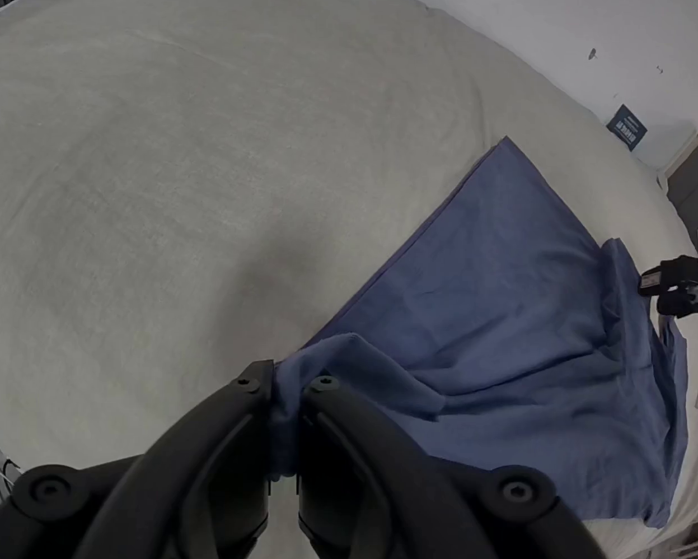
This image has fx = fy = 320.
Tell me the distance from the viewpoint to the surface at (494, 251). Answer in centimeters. 27.2 centimetres
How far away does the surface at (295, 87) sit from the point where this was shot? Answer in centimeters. 28.2 centimetres
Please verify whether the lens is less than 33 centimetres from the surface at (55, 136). yes
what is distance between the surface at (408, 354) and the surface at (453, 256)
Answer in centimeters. 9.2 centimetres
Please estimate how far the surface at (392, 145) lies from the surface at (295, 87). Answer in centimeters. 11.7 centimetres
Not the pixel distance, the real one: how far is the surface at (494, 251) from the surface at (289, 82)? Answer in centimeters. 26.3 centimetres
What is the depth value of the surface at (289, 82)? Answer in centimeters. 28.3 centimetres
